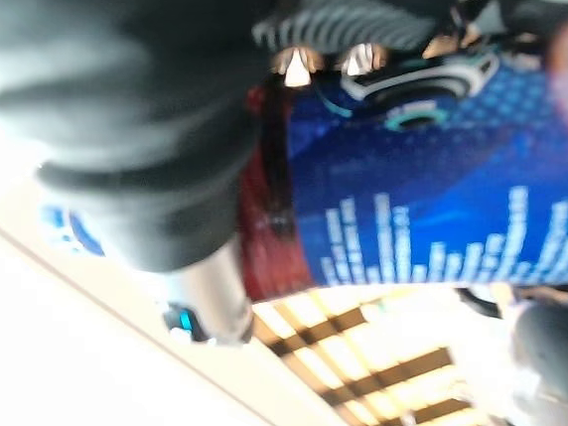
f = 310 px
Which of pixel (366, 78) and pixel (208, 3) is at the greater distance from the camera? Comparing pixel (208, 3) and pixel (366, 78), the more distant object is pixel (366, 78).
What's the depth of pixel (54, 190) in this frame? Pixel (54, 190) lies at roughly 6.6 centimetres from the camera.
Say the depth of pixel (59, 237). Pixel (59, 237) sits 11.6 centimetres from the camera.
